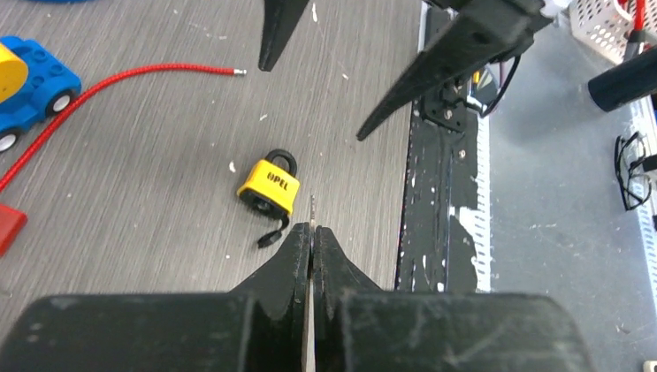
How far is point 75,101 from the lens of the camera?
305 millimetres

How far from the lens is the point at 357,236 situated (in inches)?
15.46

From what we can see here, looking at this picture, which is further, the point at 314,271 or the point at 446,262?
the point at 446,262

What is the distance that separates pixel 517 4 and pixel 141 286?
0.30 metres

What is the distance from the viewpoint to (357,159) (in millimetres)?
423

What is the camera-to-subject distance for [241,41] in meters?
0.40

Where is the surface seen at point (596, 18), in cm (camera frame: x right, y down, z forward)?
(49.1, -30.7, 71.0)

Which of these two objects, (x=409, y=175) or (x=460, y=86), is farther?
(x=460, y=86)

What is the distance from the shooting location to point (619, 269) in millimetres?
574

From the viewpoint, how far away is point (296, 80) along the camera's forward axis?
1.374 ft

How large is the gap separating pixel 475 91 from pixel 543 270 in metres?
0.26

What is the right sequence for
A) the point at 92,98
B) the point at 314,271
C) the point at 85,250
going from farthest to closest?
the point at 92,98, the point at 85,250, the point at 314,271

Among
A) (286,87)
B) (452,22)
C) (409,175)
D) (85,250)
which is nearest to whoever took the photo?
(452,22)

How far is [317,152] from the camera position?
0.40m

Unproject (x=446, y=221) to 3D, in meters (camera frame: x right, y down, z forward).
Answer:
(0.138, 0.042, 0.453)

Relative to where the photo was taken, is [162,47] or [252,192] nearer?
[252,192]

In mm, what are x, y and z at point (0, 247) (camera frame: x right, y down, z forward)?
(-218, 41, 245)

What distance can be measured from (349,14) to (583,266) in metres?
0.47

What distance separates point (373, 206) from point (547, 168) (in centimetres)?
32.3

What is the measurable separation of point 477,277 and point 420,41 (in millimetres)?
326

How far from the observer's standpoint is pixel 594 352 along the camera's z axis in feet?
1.62

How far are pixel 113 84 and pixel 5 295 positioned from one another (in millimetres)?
184

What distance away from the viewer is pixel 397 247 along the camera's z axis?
0.41m
